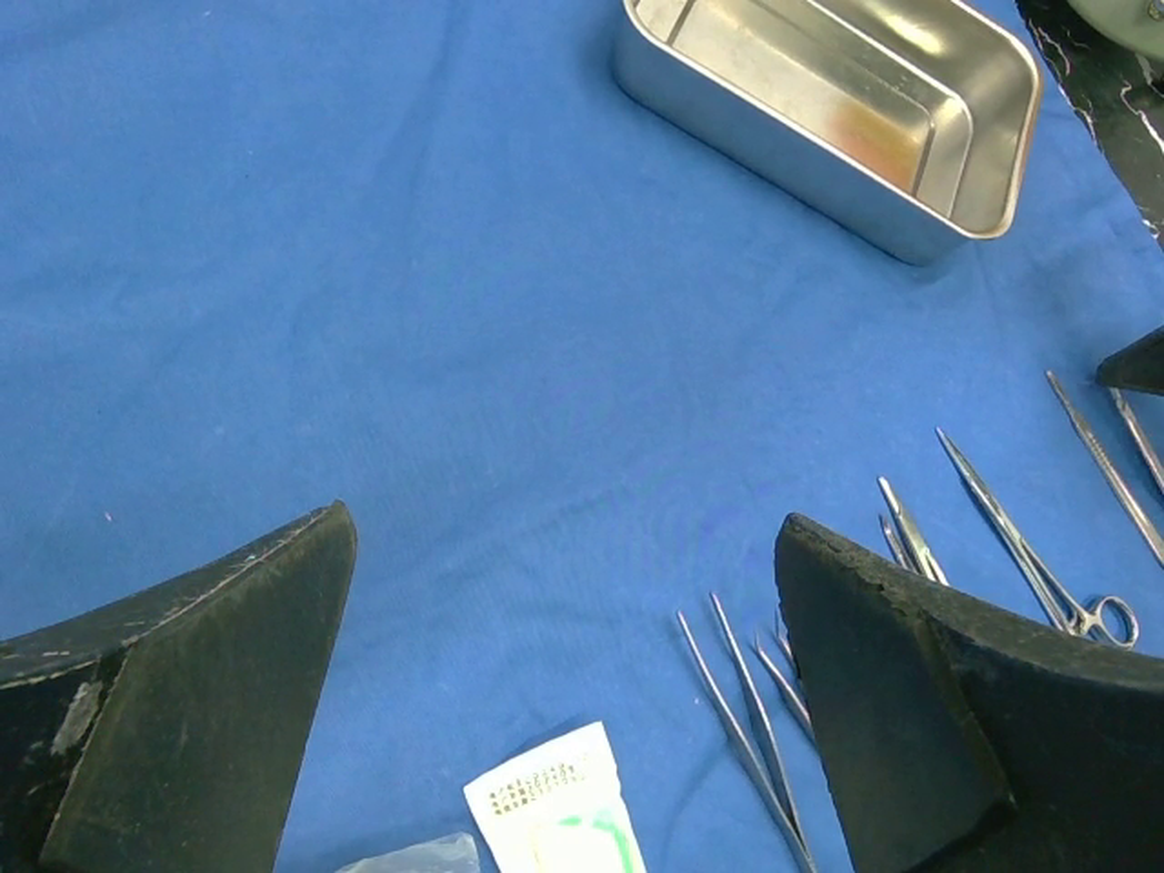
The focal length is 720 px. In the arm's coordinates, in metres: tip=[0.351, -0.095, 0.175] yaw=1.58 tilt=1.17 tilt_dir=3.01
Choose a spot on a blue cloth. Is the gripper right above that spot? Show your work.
Blue cloth: pixel (377, 255)
Going straight down, the gripper lands at: (450, 585)
Gap right in the image ≈ -0.040 m
Gap up in the image ≈ 0.144 m
Image right, in the arm's axes = (cos(yaw), sin(yaw)) = (cos(1.58), sin(1.58)) = (-0.009, 1.000)
Image up, in the arm's axes = (-sin(yaw), cos(yaw)) = (-1.000, -0.009)
Move = gap right × image right + gap up × image up = -0.040 × (-0.009, 1.000) + 0.144 × (-1.000, -0.009) = (-0.144, -0.041) m
New position = tip + move = (0.351, -0.095) + (-0.144, -0.041) = (0.207, -0.136) m
Length of the move = √((-0.144)² + (-0.041)²) = 0.150 m
Lined up (within 0.02 m)? 0.150 ≥ 0.02, so no
